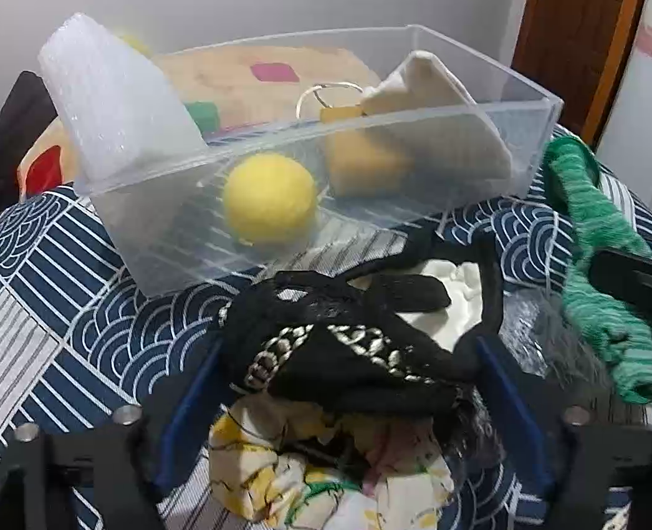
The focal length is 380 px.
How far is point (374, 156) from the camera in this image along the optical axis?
166 mm

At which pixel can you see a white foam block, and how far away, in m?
(108, 103), 0.119 m

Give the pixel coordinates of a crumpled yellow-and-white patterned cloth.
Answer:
(341, 509)

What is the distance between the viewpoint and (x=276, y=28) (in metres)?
1.355

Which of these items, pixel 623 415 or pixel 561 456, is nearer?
pixel 561 456

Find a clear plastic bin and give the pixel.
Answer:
(476,128)

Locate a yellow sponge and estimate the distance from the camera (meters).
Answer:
(361,159), 0.166 meters

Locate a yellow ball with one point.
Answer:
[269, 197]

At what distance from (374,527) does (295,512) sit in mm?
26

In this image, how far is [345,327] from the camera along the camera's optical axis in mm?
108

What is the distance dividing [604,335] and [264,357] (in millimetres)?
109

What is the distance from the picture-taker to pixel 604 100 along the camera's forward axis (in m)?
0.941

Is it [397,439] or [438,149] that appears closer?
[397,439]

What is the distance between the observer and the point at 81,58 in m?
0.113

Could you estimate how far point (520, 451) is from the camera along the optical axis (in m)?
0.072

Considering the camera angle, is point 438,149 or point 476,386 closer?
point 476,386

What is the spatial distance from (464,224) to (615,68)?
4.011 ft

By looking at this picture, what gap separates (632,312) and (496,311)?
2.14 inches

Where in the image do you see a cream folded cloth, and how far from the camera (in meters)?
[441,110], 0.162 meters

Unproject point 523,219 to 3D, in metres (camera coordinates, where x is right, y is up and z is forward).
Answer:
(0.125, 0.028, 0.219)

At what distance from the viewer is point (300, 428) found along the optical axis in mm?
131

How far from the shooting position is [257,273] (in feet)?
0.631

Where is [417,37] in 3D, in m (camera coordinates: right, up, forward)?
(0.077, 0.195, 0.281)
